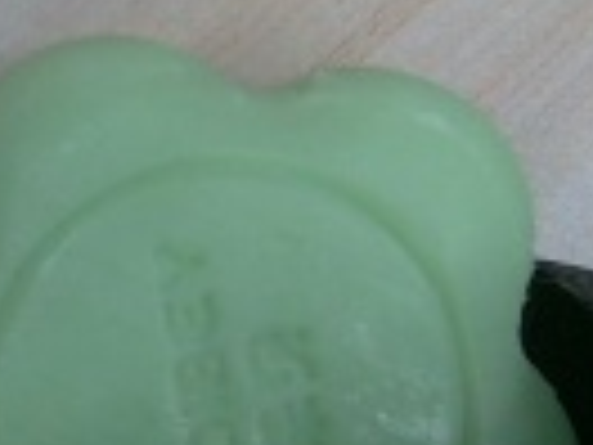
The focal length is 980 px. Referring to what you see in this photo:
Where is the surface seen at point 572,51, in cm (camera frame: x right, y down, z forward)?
(3.1, -2.0, 12.3)

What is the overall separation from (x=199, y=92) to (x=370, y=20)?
0.156ft

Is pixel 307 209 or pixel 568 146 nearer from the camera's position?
pixel 307 209

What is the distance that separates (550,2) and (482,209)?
52 mm

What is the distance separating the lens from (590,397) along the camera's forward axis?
0.089 m

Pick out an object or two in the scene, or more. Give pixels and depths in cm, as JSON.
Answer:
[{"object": "pale green flower-shaped soap", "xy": [204, 415], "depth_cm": 7.0}]

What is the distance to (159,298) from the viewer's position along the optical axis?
70mm

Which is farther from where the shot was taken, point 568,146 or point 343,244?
point 568,146

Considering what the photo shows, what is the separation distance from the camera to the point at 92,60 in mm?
74

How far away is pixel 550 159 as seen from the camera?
122mm

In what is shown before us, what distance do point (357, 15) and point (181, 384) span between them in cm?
6.1

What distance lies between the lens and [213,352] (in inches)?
2.78

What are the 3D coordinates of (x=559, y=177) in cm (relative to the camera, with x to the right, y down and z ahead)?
(3.0, -0.5, 12.2)

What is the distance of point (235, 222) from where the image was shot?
0.071 m

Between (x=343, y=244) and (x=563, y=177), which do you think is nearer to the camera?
(x=343, y=244)

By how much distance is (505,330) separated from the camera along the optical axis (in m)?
0.079

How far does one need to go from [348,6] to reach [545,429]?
5.7 centimetres

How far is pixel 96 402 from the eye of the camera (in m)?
0.069
